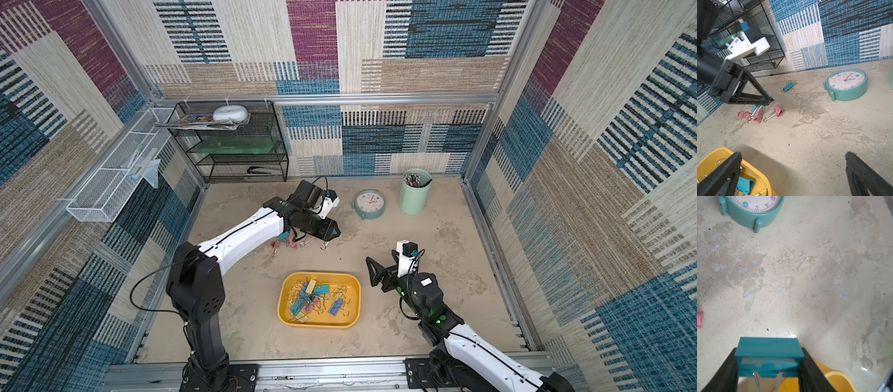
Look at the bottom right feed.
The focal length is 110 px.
- From the camera, how far is the point at column 842, row 254, in inches?
- 12.6 in
- What's the camera depth reading for the teal clip at column 768, row 349, in inches?
- 3.0 in
- is the point at column 844, row 381 nearer to camera compared to the point at column 876, row 267
Answer yes or no.
- yes
- Compute the depth of the point at column 831, row 233 in camera coordinates. Report lengths in inches.
- 12.1 in
- Looking at this photo, what's the depth of the point at column 837, row 225, in inches?
- 12.5 in
- camera to the point at column 730, row 237 distance pls
Report lengths in inches.
- 7.3 in
- camera to the point at column 699, row 367 distance pls
Report lengths in inches.
- 6.1 in
- Measure the teal clip at column 768, row 349 to the point at column 876, row 267, straight line. Report lengths in inches.
- 16.0 in
